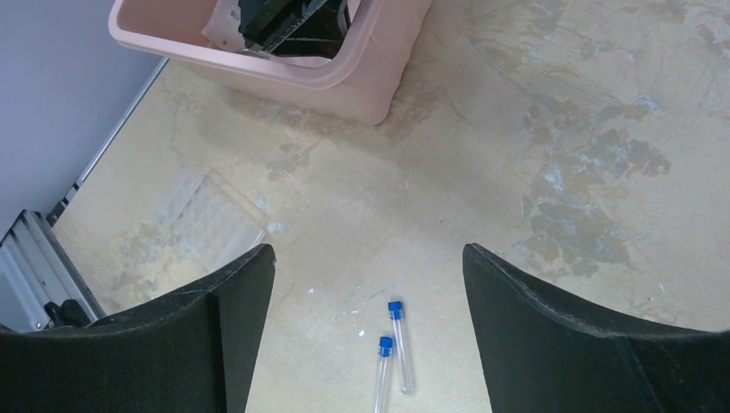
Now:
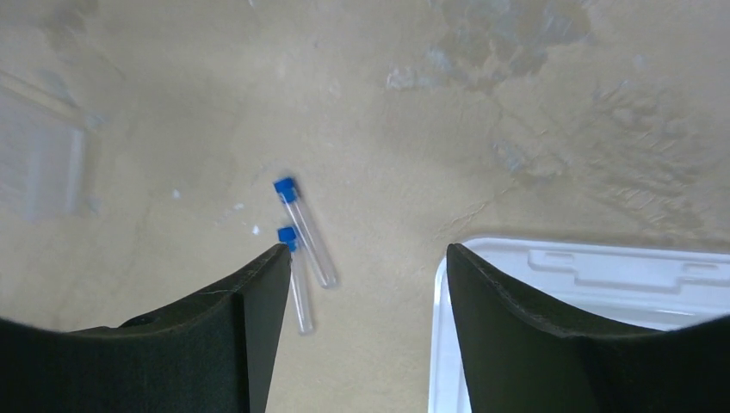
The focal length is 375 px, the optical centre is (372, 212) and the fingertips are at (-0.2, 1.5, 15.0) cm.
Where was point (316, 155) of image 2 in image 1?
[423, 291]
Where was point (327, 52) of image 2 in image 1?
[448, 227]
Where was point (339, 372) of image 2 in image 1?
out of view
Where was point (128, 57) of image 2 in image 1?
[315, 196]
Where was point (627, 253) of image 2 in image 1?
out of view
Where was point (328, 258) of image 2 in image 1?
[411, 370]
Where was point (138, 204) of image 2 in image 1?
[280, 290]
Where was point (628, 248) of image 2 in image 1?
out of view
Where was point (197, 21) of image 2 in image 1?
[368, 187]
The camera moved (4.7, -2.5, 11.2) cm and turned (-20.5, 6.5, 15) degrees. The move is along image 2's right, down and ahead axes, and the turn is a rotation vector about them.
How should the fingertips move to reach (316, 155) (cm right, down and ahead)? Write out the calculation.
Match in image 1: (423, 291)
Lens distortion: small
Corrected for the turn = (423, 291) rotated by (20.5, -6.5, -15) degrees = (381, 146)
Disparity in x = 381 - 316 = 65 px
Pixels from centre = 381 - 372 = 9 px
Depth = (focal length · move right - pixels from centre · move ahead) / disparity = (375 · 4.7 - 9 · 11.2) / 65 = (1762.5 - 100.8) / 65 = 1661.7 / 65 = 25.6 cm
Right of the camera = (x - centre x) · depth / focal length = (316 - 372) · 25.6 / 375 = -3.8 cm
Down from the camera = (y - centre y) · depth / focal length = (155 - 212) · 25.6 / 375 = -3.9 cm
From the fingertips = (right, down, depth) - fingertips = (-3.8, -3.9, 25.6) - (-0.2, 1.5, 15.0) = (-3.6, -5.4, 10.6) cm
Between the fingers? no
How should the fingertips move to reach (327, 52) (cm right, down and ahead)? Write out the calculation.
Match in image 1: (448, 227)
Lens distortion: small
Corrected for the turn = (448, 227) rotated by (20.5, -6.5, -15) degrees = (391, 75)
Disparity in x = 391 - 327 = 64 px
Pixels from centre = 391 - 372 = 19 px
Depth = (focal length · move right - pixels from centre · move ahead) / disparity = (375 · 4.7 - 19 · 11.2) / 64 = (1762.5 - 212.8) / 64 = 1549.7 / 64 = 24.2 cm
Right of the camera = (x - centre x) · depth / focal length = (327 - 372) · 24.2 / 375 = -2.9 cm
Down from the camera = (y - centre y) · depth / focal length = (52 - 212) · 24.2 / 375 = -10.3 cm
From the fingertips = (right, down, depth) - fingertips = (-2.9, -10.3, 24.2) - (-0.2, 1.5, 15.0) = (-2.7, -11.8, 9.2) cm
Between the fingers? no
